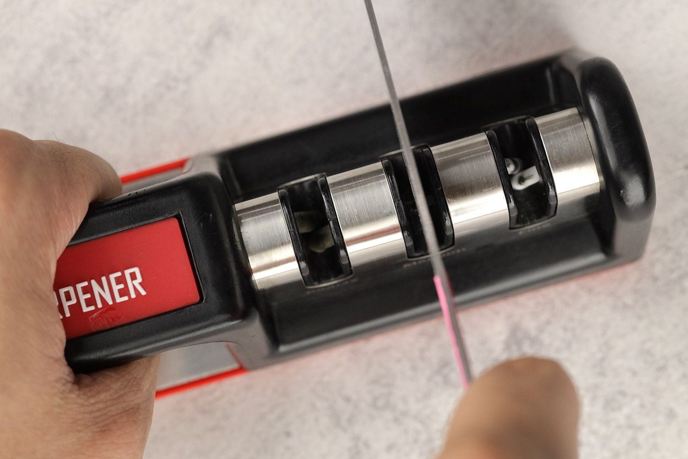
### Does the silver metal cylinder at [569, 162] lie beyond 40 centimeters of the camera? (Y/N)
N

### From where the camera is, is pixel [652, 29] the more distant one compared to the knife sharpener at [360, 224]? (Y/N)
Y

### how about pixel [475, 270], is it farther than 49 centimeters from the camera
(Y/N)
N

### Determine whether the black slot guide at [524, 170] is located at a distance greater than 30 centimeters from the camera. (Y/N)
N

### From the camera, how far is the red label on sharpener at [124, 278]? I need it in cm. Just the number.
18.8

